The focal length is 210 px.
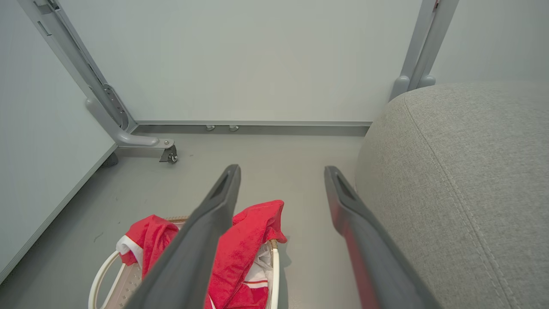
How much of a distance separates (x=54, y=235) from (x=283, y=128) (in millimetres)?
794

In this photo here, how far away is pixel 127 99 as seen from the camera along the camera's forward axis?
745 mm

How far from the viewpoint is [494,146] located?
231 millimetres

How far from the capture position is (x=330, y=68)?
607mm

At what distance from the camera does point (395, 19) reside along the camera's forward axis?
19.87 inches

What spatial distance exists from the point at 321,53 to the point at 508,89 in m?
0.401

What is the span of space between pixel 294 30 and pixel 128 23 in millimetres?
455

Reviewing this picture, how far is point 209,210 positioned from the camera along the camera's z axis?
8.3cm

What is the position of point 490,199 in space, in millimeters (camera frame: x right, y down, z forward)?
(211, 46, 199)

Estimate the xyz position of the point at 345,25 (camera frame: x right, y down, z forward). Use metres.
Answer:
(0.175, -0.323, 0.523)

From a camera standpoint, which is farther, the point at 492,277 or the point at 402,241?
the point at 402,241

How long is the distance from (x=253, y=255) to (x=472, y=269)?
0.926ft

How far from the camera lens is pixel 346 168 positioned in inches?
26.04

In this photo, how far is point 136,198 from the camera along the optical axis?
0.636m

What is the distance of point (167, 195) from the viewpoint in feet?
2.072

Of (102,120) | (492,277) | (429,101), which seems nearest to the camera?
(492,277)

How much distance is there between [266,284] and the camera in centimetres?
36.8

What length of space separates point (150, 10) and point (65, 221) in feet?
2.149

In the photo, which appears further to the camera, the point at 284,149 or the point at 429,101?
the point at 284,149

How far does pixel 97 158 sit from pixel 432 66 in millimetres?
1044

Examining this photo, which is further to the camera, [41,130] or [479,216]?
[41,130]

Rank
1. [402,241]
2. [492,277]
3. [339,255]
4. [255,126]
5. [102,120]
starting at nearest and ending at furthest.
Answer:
[492,277]
[402,241]
[339,255]
[102,120]
[255,126]

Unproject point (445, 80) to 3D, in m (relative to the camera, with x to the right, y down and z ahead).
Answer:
(0.495, -0.213, 0.597)
